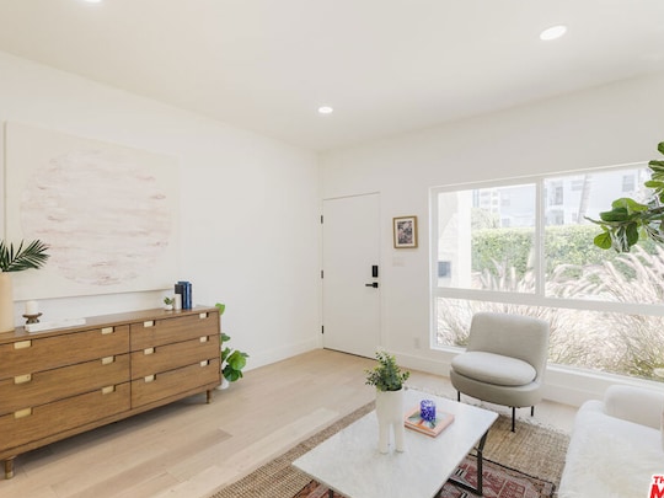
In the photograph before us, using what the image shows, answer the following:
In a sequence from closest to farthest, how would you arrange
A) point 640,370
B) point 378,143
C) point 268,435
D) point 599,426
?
point 599,426
point 268,435
point 640,370
point 378,143

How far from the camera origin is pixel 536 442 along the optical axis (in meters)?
2.50

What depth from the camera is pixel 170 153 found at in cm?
323

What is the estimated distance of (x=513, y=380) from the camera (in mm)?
2579

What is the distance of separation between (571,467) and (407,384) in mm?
2113

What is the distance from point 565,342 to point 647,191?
144 centimetres

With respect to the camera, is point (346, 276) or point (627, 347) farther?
point (346, 276)

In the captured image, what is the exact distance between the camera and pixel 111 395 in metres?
2.40

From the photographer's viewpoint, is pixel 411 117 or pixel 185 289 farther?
pixel 411 117

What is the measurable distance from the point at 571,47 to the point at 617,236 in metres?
1.32

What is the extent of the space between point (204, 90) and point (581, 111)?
3251mm

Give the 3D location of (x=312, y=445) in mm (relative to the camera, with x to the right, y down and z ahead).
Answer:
(-140, 1374, 2399)

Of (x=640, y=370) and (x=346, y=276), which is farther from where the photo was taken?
(x=346, y=276)

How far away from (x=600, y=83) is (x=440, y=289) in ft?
7.51

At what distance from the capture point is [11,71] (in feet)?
7.66

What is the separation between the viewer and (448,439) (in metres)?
1.77

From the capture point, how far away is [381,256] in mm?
4348

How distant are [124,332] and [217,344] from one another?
0.82 meters

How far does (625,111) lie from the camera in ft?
9.77

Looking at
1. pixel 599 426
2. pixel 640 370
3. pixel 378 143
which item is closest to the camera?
pixel 599 426

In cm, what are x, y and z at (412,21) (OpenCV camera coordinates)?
(48, -137, 215)

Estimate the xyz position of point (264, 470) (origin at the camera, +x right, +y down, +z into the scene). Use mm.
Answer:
(-420, 1371, 2110)

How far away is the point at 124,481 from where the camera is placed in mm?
1987
